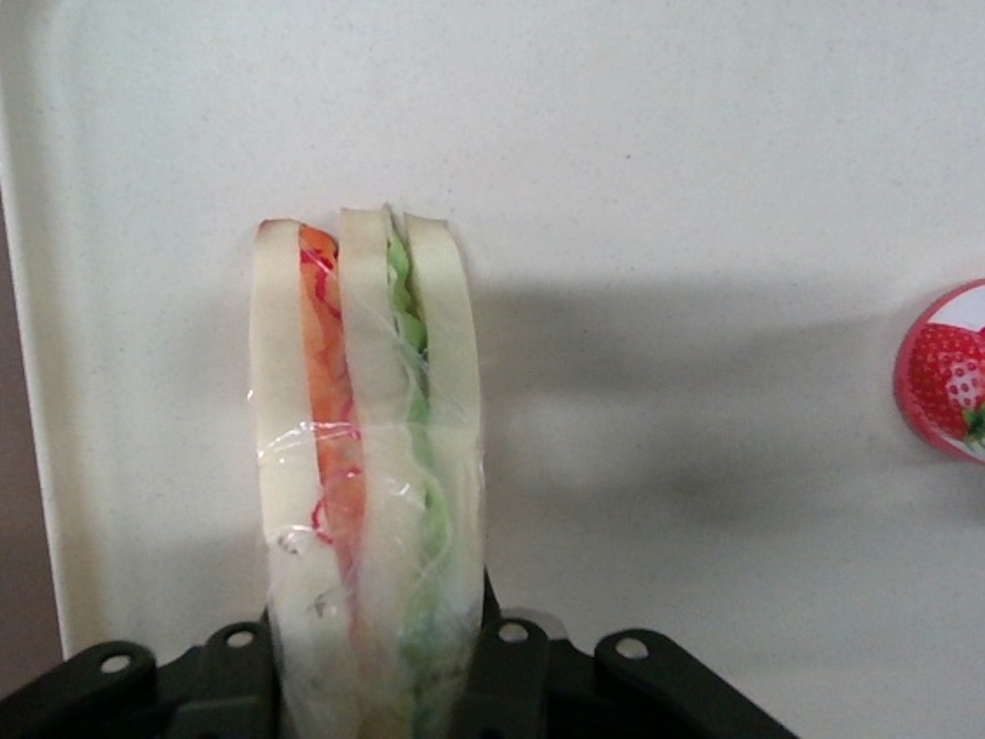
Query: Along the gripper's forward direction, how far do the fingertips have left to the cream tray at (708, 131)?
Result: I'd say 2.3 centimeters.
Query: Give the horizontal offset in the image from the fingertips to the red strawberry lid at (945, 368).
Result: 14.2 centimeters to the right to line up with the red strawberry lid at (945, 368).
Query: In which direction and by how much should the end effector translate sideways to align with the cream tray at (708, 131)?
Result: Roughly 8.2 centimeters to the right.
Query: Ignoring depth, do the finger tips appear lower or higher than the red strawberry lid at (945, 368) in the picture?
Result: The finger tips are lower in the picture.
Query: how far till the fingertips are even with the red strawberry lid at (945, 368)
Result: Approximately 1.3 centimeters.
